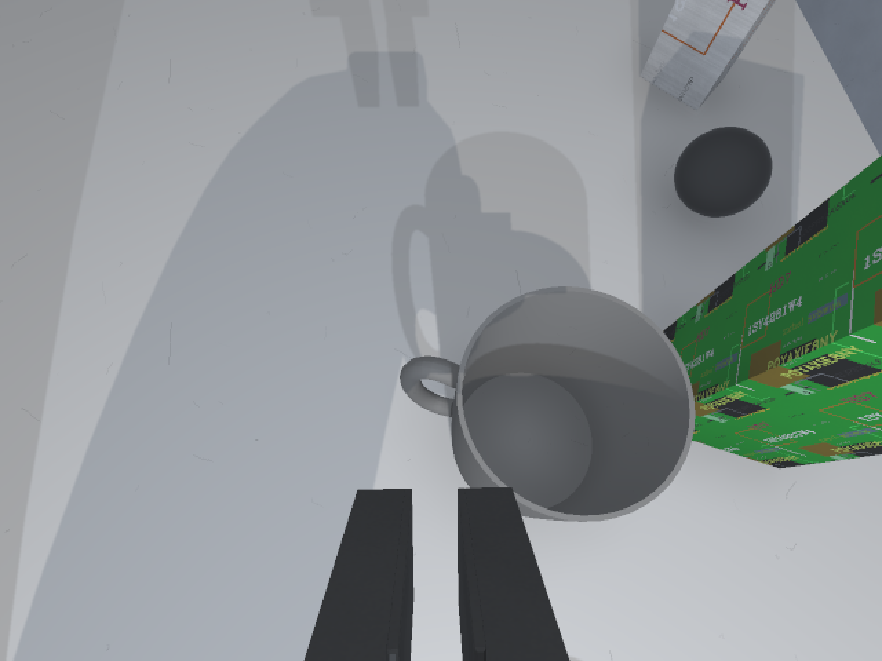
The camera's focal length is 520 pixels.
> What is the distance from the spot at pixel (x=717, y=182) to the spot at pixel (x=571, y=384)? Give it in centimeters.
15.5 cm.
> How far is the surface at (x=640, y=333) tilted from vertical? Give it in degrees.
0°.
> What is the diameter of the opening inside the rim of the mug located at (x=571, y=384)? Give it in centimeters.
8.6 cm.
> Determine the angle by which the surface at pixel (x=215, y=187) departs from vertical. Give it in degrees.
90°.
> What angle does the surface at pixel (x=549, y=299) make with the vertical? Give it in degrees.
1°.
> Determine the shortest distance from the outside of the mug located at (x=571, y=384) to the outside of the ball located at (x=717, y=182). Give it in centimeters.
14.4 cm.
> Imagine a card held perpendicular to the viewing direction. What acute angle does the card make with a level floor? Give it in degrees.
20°.
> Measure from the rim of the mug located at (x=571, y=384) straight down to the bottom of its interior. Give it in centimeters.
11.8 cm.
